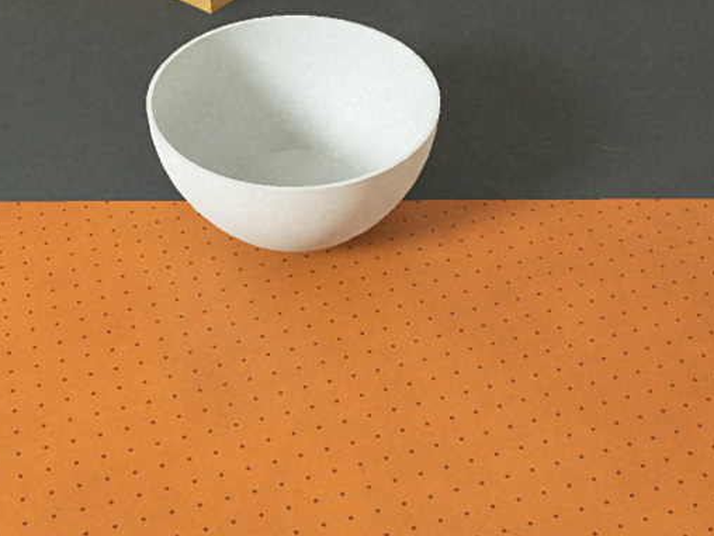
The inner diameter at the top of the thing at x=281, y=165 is 0.103 m.
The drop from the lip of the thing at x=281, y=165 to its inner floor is 0.050 m.
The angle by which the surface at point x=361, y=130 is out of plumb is 36°.
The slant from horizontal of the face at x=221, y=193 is 85°.
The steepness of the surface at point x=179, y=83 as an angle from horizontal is 81°.
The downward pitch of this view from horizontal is 46°.
